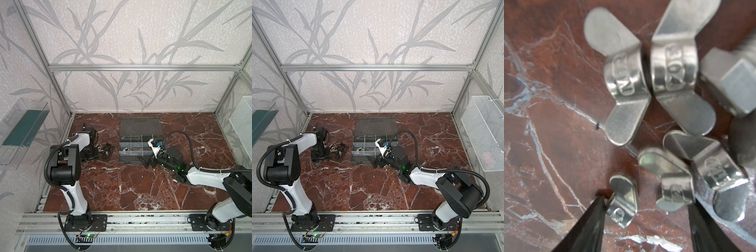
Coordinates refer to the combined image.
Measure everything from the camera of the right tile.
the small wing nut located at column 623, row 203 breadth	1.9 centimeters
